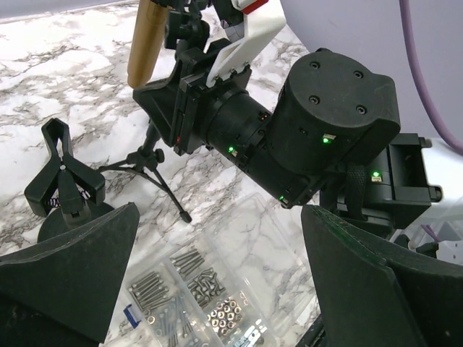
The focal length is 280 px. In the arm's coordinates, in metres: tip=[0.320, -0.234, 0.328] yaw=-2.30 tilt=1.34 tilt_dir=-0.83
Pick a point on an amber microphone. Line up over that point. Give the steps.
Amber microphone: pixel (152, 16)
Going straight down, the gripper lands at: (146, 275)
Gap right in the picture ≈ -0.052 m (as if seen from straight overhead; perspective puts the point's pixel right of the landing spot)
Gap up in the picture ≈ 0.198 m
Picture right, in the arm's axes = (cos(yaw), sin(yaw)) = (cos(-2.30), sin(-2.30)) = (-0.666, -0.746)
Picture up, in the arm's axes = (-sin(yaw), cos(yaw)) = (0.746, -0.666)
Move = gap right × picture right + gap up × picture up = -0.052 × (-0.666, -0.746) + 0.198 × (0.746, -0.666) = (0.182, -0.093) m
Goal = tip + move = (0.320, -0.234) + (0.182, -0.093) = (0.502, -0.327) m
Distance to move = √(0.182² + (-0.093)²) = 0.204 m
Already lined up (within 0.02 m)? 0.204 ≥ 0.02, so no
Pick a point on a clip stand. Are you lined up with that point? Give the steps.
Clip stand: pixel (77, 206)
Going straight down, the gripper lands at: (146, 275)
Gap right in the picture ≈ -0.080 m
Gap up in the picture ≈ 0.025 m
Picture right, in the arm's axes = (cos(yaw), sin(yaw)) = (cos(-2.30), sin(-2.30)) = (-0.666, -0.746)
Picture up, in the arm's axes = (-sin(yaw), cos(yaw)) = (0.746, -0.666)
Move = gap right × picture right + gap up × picture up = -0.080 × (-0.666, -0.746) + 0.025 × (0.746, -0.666) = (0.072, 0.043) m
Goal = tip + move = (0.320, -0.234) + (0.072, 0.043) = (0.392, -0.191) m
Distance to move = √(0.072² + 0.043²) = 0.084 m
Lined up (within 0.02 m)? 0.084 ≥ 0.02, so no
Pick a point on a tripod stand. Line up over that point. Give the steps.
Tripod stand: pixel (147, 158)
Going straight down, the gripper lands at: (146, 275)
Gap right in the picture ≈ -0.026 m
Gap up in the picture ≈ 0.151 m
Picture right, in the arm's axes = (cos(yaw), sin(yaw)) = (cos(-2.30), sin(-2.30)) = (-0.666, -0.746)
Picture up, in the arm's axes = (-sin(yaw), cos(yaw)) = (0.746, -0.666)
Move = gap right × picture right + gap up × picture up = -0.026 × (-0.666, -0.746) + 0.151 × (0.746, -0.666) = (0.130, -0.081) m
Goal = tip + move = (0.320, -0.234) + (0.130, -0.081) = (0.450, -0.315) m
Distance to move = √(0.130² + (-0.081)²) = 0.153 m
Already lined up (within 0.02 m)? 0.153 ≥ 0.02, so no
